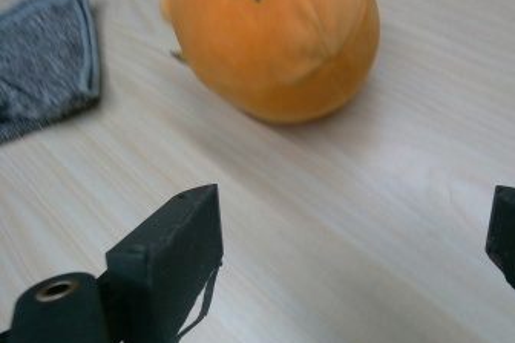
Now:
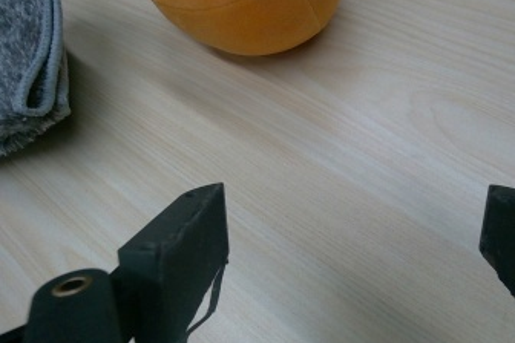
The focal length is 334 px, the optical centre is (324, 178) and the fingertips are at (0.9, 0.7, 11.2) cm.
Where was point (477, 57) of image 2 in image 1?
[493, 136]
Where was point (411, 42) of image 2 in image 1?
[432, 115]
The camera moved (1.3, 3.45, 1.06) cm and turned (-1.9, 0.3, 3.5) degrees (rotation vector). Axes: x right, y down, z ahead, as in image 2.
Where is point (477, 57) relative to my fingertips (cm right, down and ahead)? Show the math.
Same point in image 1: (493, 136)
Lens distortion: small
Corrected for the turn = (493, 136) rotated by (1.9, -0.3, -3.5) degrees = (488, 115)
Shift in y = 115 − 57 = 58 px
Pixels from centre = 115 − 178 = -63 px
Depth = (focal length × move down − pixels from centre × move ahead) / shift = (334 × 3.45 − (-63) × 1.06) / 58 = (1152.3 − (-66.78)) / 58 = 1219.08 / 58 = 21.0 cm
Right of the camera = (x − centre x) × depth / focal length = (477 − 324) × 21.0 / 334 = 9.6 cm
Down from the camera = (y − centre y) × depth / focal length = (57 − 178) × 21.0 / 334 = -7.6 cm
Offset = (right, down, depth) − fingertips = (9.6, -7.6, 21.0) − (0.9, 0.7, 11.2) = (8.7, -8.3, 9.8) cm
Between the fingers? no
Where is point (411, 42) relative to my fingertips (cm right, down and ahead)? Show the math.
Same point in image 1: (432, 115)
Lens distortion: small
Corrected for the turn = (432, 115) rotated by (1.9, -0.3, -3.5) degrees = (426, 97)
Shift in y = 97 − 42 = 55 px
Pixels from centre = 97 − 178 = -81 px
Depth = (focal length × move down − pixels from centre × move ahead) / shift = (334 × 3.45 − (-81) × 1.06) / 55 = (1152.3 − (-85.86)) / 55 = 1238.16 / 55 = 22.5 cm
Right of the camera = (x − centre x) × depth / focal length = (411 − 324) × 22.5 / 334 = 5.9 cm
Down from the camera = (y − centre y) × depth / focal length = (42 − 178) × 22.5 / 334 = -9.2 cm
Offset = (right, down, depth) − fingertips = (5.9, -9.2, 22.5) − (0.9, 0.7, 11.2) = (5.0, -9.9, 11.3) cm
Between the fingers? no
